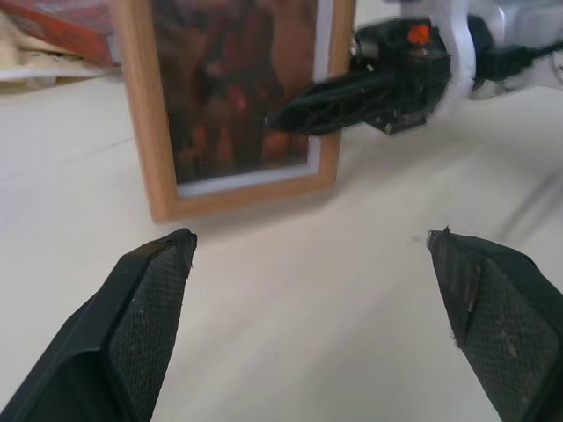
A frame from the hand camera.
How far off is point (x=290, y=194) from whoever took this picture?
About 233 mm.
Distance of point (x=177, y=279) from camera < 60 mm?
No.
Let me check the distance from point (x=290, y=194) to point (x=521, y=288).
About 174 mm.
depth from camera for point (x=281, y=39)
About 183 mm.
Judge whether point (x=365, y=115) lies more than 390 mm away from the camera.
No.
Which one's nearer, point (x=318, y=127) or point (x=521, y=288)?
Point (x=521, y=288).
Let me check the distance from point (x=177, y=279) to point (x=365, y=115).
About 152 mm.
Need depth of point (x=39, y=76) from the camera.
About 370 mm.
